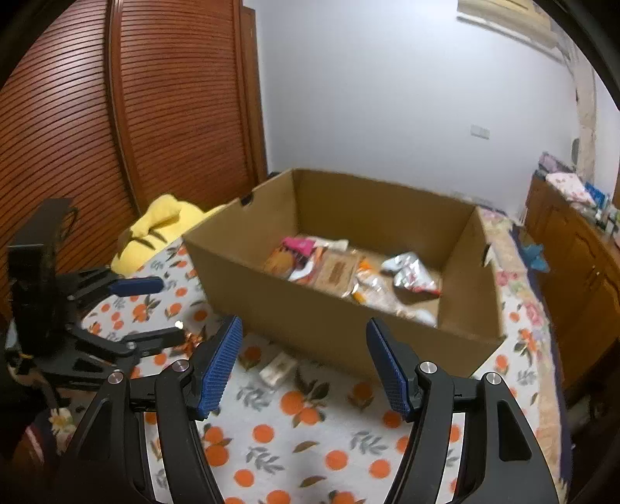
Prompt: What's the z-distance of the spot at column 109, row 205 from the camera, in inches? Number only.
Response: 25

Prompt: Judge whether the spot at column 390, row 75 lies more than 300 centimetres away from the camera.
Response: No

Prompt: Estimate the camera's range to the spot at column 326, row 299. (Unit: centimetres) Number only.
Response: 16

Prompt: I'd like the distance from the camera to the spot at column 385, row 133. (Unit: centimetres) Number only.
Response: 170

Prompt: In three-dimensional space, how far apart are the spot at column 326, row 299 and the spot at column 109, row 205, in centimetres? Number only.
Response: 86

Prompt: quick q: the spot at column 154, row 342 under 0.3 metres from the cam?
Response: Yes

